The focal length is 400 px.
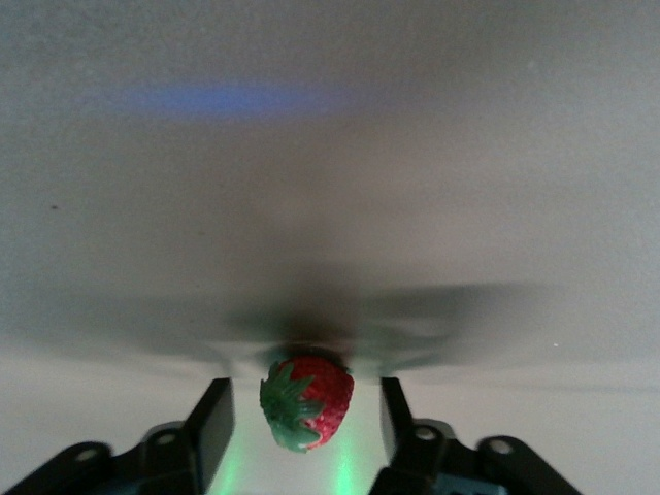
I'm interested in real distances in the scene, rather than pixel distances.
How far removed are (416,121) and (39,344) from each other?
0.17 m

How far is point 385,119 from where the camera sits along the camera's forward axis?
74 millimetres

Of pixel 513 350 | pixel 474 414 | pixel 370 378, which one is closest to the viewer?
pixel 513 350

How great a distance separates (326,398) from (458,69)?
0.11m

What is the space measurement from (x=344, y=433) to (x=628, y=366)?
0.14 meters

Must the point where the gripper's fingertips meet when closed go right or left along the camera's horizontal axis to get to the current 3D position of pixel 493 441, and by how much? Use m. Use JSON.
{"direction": "right", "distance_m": 0.054}

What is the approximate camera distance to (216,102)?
73mm

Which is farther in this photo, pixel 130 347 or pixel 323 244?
pixel 130 347

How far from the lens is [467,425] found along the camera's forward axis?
20.1 centimetres

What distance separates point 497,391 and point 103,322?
156 millimetres

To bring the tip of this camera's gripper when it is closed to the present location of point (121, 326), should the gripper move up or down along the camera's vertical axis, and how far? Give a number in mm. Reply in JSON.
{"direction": "up", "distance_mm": 32}

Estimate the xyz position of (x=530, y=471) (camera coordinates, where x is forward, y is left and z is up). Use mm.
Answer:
(94, -47, -53)

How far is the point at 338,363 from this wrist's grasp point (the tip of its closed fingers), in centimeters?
2.3

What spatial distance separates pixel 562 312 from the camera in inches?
4.69

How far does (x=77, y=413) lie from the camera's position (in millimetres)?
226

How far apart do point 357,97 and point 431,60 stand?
0.045 ft

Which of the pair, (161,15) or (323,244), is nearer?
(161,15)

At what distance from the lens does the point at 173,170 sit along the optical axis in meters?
0.09

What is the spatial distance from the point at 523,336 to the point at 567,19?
9.9cm

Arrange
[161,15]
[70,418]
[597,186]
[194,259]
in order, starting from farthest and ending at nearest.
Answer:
[70,418] > [194,259] > [597,186] > [161,15]

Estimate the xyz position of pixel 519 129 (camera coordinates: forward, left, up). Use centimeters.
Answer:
(7.4, -3.5, 2.2)

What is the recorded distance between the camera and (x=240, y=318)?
0.13 m

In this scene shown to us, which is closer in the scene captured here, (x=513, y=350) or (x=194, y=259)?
(x=194, y=259)

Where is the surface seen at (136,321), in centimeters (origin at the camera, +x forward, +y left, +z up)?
(13.8, 6.8, -2.5)

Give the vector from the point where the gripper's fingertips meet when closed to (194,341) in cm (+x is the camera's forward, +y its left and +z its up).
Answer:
(-1.7, 4.0, 2.5)

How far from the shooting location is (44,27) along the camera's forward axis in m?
0.07

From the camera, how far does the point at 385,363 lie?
0.15m
